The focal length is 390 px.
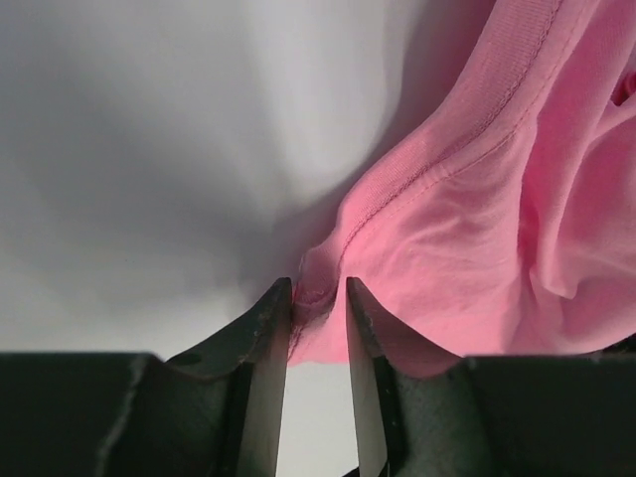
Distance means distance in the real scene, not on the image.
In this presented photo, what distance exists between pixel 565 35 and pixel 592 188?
74 millimetres

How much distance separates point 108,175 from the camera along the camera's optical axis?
0.105m

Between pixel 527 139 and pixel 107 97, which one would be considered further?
pixel 527 139

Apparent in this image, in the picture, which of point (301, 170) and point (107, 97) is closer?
point (107, 97)

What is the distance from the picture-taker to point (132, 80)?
97 mm

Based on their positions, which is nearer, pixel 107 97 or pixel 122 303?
pixel 107 97

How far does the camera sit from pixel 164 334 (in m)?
0.140

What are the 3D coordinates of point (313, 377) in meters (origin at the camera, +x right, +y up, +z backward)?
(-0.004, -0.074, -0.205)

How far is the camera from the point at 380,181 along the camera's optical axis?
146mm

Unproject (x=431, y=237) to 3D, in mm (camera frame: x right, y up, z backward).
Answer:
(47, 0, -166)

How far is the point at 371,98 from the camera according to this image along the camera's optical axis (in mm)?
136

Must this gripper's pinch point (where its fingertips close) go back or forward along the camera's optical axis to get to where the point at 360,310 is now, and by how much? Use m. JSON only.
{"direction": "back", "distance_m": 0.041}

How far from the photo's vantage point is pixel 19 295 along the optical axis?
0.110 meters

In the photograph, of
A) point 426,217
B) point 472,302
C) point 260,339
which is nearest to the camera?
point 260,339

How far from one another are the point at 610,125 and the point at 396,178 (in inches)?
3.31

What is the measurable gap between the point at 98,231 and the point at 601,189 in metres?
0.188

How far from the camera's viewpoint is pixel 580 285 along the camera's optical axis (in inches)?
7.78

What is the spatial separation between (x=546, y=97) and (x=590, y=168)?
1.93 inches

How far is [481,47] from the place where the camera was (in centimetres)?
12.2

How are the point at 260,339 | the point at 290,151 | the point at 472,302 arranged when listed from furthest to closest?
1. the point at 472,302
2. the point at 290,151
3. the point at 260,339

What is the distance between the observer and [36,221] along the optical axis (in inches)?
4.02

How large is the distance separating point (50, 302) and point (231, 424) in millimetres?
88

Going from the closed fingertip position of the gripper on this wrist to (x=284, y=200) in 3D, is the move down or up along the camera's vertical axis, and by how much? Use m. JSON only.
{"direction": "up", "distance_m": 0.031}

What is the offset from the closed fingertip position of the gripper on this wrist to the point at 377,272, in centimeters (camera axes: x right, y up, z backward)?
(2.6, 0.2, -2.2)

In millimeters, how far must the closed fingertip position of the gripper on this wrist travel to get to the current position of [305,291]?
7

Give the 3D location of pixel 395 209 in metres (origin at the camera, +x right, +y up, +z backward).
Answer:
(0.029, 0.011, -0.154)

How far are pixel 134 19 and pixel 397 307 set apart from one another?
0.498 ft
